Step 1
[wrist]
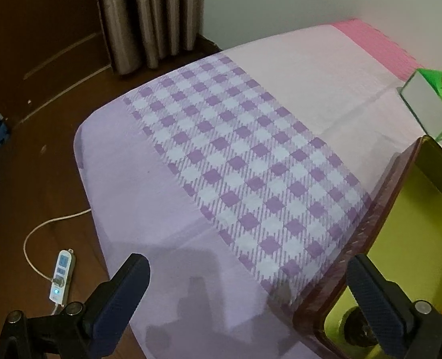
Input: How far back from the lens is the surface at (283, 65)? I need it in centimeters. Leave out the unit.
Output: 29.1
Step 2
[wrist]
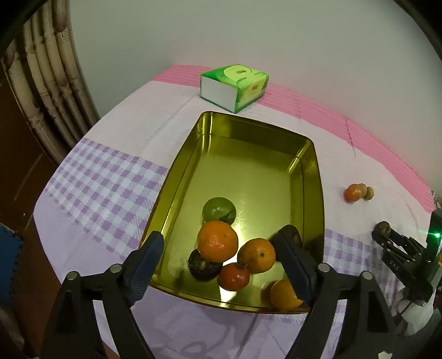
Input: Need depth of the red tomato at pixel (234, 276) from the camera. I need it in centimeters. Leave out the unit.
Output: 14.7
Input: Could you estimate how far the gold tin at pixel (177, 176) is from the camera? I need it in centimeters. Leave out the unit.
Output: 20.1
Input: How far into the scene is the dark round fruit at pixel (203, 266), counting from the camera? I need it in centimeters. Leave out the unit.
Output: 15.5
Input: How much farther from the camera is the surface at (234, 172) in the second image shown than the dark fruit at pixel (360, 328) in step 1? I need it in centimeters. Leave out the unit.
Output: 10.0
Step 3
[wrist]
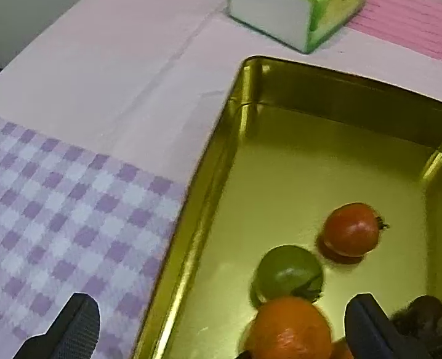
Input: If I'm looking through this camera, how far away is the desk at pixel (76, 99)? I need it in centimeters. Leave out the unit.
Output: 30.4
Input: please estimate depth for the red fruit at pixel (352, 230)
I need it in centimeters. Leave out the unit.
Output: 20.7
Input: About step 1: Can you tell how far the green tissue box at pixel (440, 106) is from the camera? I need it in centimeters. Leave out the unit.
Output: 22.6
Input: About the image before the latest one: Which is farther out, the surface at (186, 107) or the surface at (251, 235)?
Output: surface at (186, 107)
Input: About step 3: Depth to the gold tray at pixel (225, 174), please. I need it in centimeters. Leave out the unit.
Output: 25.5
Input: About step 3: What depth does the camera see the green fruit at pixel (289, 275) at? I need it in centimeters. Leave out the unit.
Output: 18.7
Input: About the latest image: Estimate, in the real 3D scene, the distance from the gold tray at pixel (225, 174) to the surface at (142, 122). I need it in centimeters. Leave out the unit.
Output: 8.1
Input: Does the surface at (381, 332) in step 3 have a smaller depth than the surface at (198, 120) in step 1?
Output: yes
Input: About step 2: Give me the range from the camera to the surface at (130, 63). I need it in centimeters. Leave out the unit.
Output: 48.4
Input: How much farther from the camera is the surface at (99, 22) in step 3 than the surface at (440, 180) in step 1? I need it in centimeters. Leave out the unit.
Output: 16.6
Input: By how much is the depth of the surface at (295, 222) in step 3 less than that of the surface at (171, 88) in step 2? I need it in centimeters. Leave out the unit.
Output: 12.5
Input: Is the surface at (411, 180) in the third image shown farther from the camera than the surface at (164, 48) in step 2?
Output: no
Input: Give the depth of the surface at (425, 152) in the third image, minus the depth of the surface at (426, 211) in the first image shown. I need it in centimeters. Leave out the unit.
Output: 6.5
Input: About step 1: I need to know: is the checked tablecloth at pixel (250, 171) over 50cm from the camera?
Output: no
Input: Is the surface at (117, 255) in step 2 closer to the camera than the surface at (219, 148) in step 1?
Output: yes
